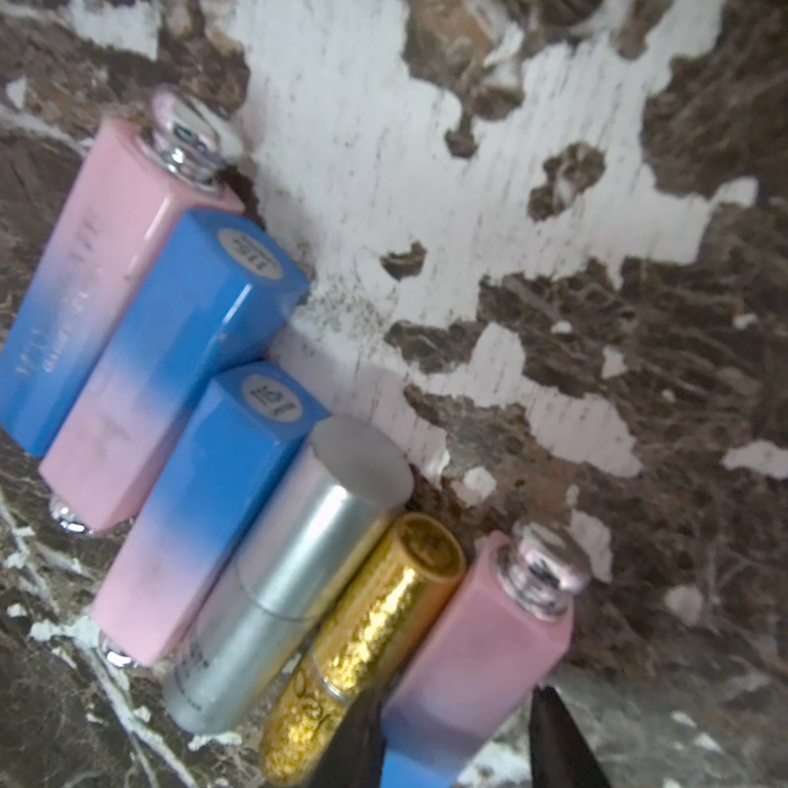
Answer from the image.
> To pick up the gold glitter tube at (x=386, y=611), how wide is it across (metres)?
0.017 meters
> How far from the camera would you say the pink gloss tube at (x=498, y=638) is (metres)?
0.089 meters
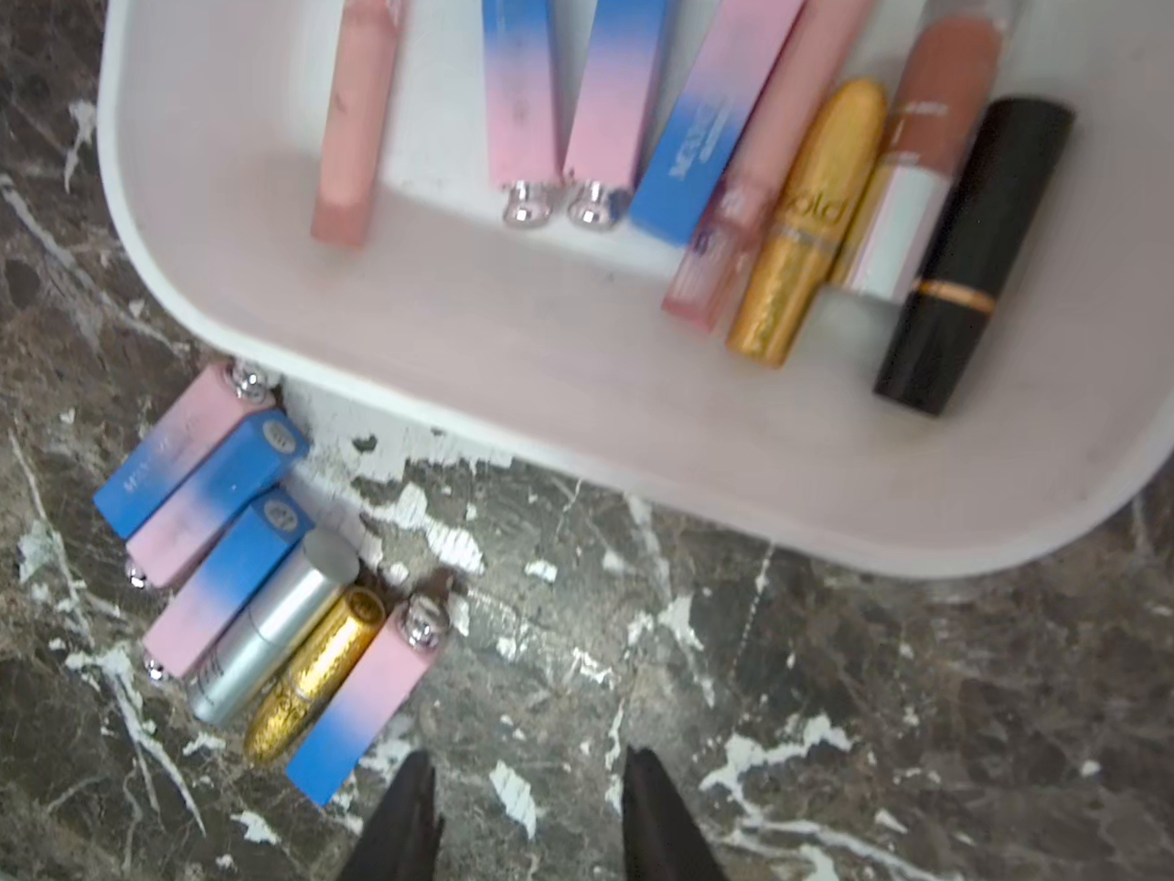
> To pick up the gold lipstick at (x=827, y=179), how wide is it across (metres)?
0.018 meters
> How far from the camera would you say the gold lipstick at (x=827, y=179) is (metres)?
0.164 meters
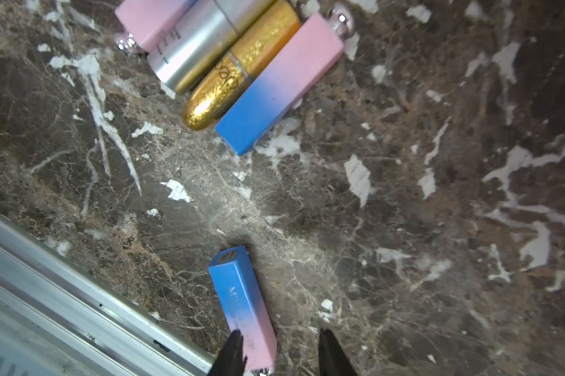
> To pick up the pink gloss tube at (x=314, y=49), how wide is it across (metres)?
0.021 meters
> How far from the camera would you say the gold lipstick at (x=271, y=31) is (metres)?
0.112 meters
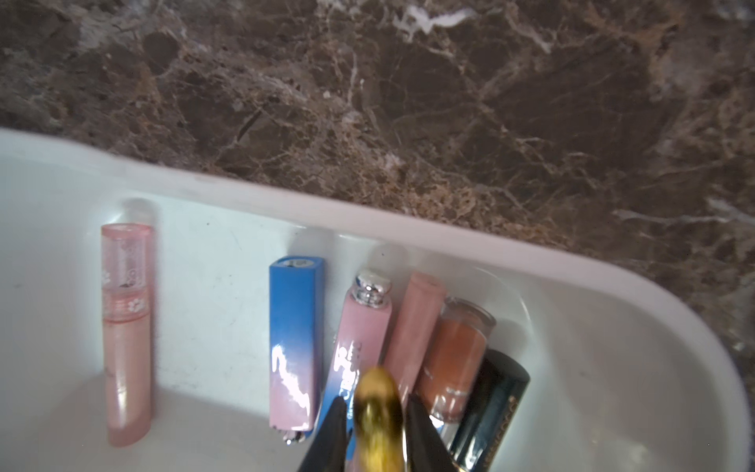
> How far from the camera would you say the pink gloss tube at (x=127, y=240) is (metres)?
0.118 meters
